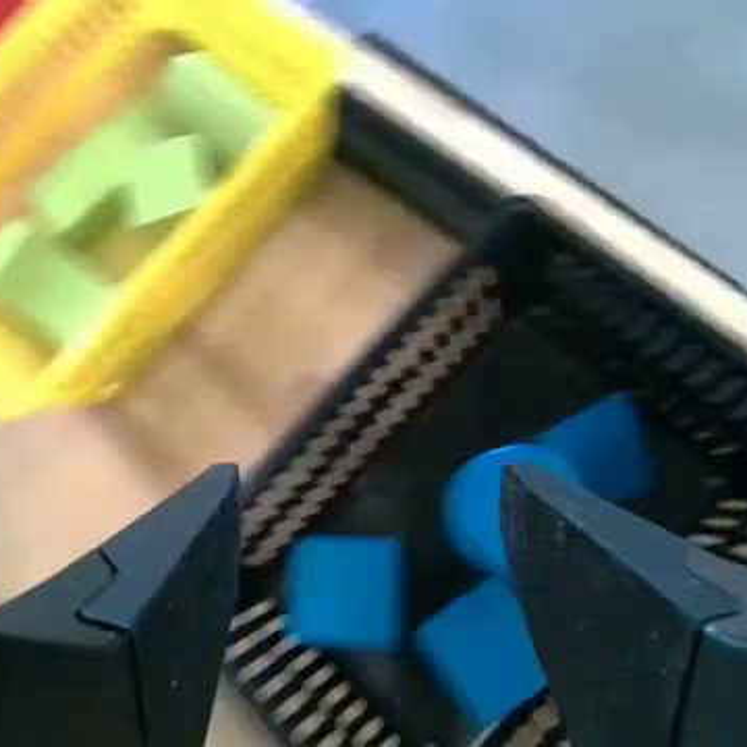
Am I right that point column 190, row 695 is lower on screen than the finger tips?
Yes.

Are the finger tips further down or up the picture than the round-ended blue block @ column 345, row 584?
Up.

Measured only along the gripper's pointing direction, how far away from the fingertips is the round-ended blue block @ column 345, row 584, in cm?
About 6.5 cm.

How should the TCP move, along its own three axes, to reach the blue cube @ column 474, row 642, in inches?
Right 1.3 in / down 3.0 in / forward 2.0 in.

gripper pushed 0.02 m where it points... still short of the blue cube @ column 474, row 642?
Yes.

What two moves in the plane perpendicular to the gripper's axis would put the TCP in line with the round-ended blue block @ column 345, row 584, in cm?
Left 0.1 cm / down 6.8 cm.

